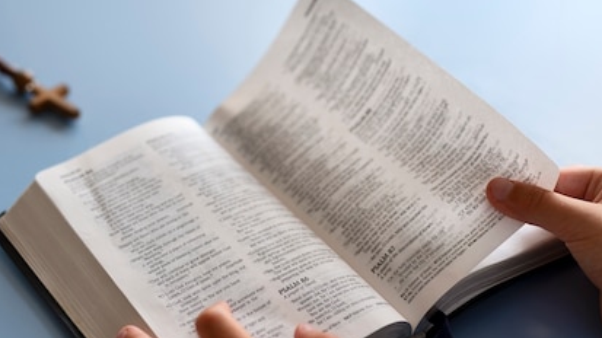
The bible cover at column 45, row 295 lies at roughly 0.660 m from the camera.
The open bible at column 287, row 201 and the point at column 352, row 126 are 0.049 m apart.
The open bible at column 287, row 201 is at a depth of 0.706 m.
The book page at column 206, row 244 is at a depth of 0.662 m.
